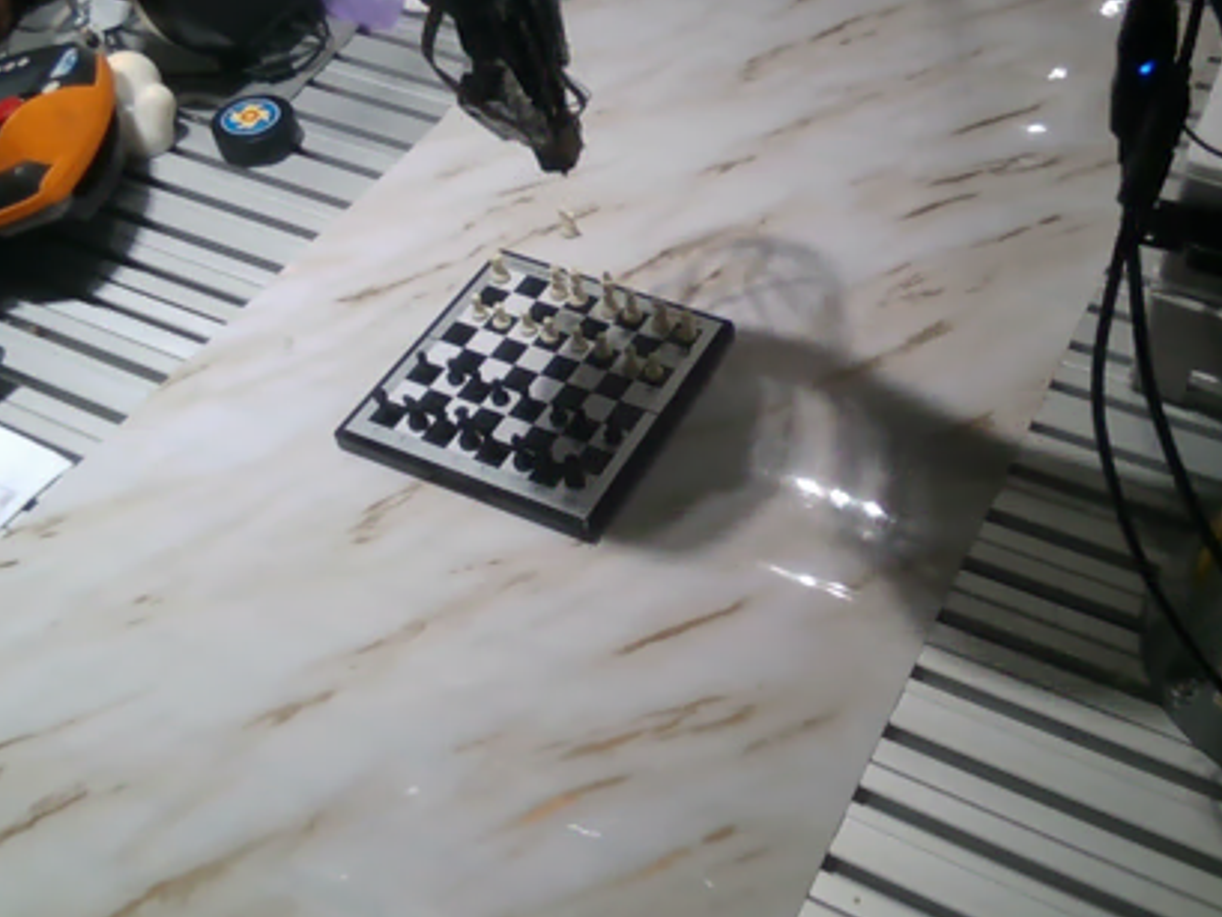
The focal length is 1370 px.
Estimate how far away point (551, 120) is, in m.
0.797
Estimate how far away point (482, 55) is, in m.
0.737
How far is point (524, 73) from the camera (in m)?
0.784
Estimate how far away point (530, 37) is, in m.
0.759
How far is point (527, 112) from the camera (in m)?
0.766
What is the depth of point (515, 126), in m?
0.779
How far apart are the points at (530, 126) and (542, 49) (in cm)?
5.4
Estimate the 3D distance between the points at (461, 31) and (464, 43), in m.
0.006
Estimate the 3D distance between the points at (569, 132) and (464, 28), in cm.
11.7
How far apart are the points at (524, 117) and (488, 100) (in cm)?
3.2
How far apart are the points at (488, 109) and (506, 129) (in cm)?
3.6
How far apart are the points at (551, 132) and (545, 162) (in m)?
0.020
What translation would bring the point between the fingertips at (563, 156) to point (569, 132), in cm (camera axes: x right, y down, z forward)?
0.4, -1.4, -0.4
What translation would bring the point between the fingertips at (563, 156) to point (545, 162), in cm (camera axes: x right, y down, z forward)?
-0.8, 0.8, -2.0
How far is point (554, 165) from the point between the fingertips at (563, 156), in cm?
2.4
